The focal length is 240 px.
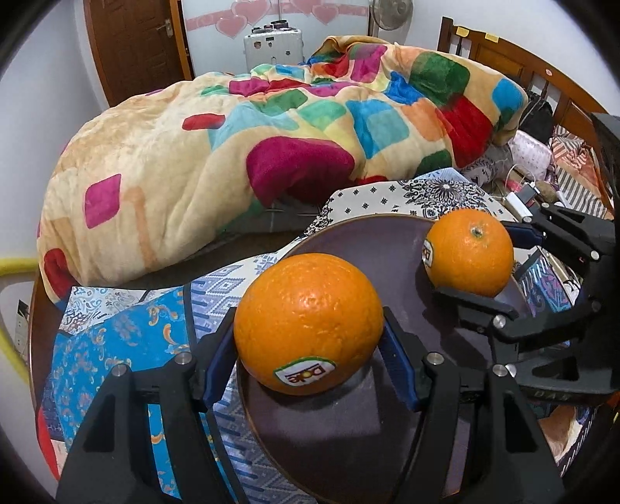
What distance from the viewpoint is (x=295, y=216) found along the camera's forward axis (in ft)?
1.280

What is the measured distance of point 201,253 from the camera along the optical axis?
342 mm

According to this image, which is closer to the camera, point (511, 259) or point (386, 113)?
point (511, 259)

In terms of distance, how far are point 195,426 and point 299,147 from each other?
294mm

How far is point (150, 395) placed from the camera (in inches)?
2.15

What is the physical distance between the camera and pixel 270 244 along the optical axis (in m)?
0.395

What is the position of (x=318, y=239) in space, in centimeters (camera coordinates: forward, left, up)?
(16.3, -0.5, 0.7)

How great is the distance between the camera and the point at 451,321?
134mm

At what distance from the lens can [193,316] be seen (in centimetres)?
15.1

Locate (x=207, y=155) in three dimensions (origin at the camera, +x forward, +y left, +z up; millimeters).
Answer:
(319, 157, 143)

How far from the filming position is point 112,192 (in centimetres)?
27.6

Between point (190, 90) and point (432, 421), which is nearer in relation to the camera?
point (432, 421)

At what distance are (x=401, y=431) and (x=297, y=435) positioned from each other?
58mm

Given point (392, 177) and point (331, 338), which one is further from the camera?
point (392, 177)

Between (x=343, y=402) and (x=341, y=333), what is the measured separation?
2.59 inches

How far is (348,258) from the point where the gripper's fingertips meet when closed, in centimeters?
5.0

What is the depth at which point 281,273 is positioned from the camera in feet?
0.293

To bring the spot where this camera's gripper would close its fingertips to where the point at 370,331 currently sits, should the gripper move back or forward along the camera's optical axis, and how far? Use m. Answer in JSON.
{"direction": "back", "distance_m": 0.045}

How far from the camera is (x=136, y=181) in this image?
28.4 centimetres

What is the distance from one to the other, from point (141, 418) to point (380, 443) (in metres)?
0.116

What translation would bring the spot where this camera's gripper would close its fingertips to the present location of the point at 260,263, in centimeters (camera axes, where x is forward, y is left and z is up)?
(4.6, 3.7, 2.5)

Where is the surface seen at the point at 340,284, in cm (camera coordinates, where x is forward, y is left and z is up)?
(8.7, -1.1, -1.3)

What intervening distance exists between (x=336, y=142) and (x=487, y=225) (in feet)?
0.929

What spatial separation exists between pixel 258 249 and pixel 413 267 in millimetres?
273

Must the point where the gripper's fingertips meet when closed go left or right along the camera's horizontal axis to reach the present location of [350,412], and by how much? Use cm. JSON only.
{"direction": "right", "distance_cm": 2.2}

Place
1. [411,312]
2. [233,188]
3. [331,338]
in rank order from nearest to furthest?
[331,338] < [411,312] < [233,188]

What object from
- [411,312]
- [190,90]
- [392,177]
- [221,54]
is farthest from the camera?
[221,54]
